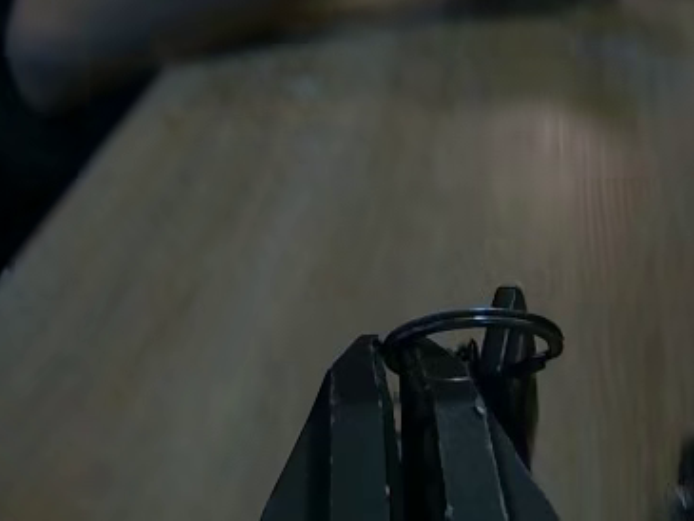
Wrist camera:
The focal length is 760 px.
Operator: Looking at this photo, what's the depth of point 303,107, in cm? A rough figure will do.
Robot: 39 centimeters
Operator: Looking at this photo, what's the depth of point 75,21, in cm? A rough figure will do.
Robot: 44 centimeters
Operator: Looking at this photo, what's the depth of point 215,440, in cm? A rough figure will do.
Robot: 24 centimeters
